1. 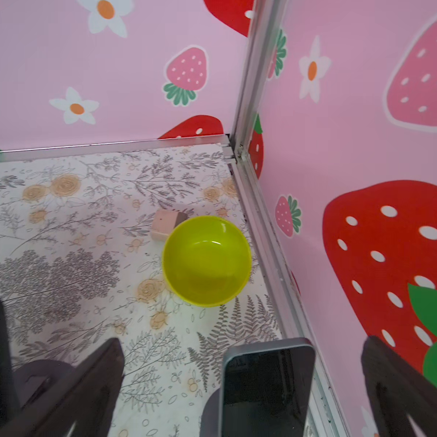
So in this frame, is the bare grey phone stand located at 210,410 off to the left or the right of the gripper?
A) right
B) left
B
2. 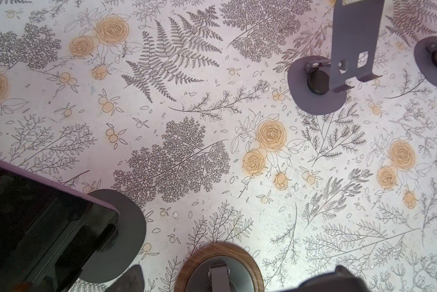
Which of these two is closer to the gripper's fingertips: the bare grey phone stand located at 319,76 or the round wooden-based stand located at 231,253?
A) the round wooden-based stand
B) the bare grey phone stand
A
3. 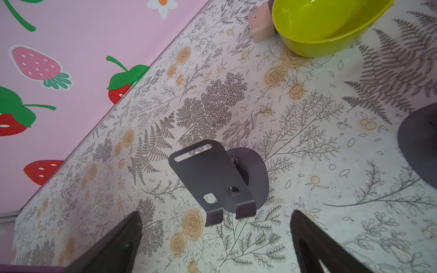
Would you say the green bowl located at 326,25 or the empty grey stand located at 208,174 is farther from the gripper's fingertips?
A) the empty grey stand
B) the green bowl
B
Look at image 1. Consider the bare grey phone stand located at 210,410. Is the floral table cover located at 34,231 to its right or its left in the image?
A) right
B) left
B
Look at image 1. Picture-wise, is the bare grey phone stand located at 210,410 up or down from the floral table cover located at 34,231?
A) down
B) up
A
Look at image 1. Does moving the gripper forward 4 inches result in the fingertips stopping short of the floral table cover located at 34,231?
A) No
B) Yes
B
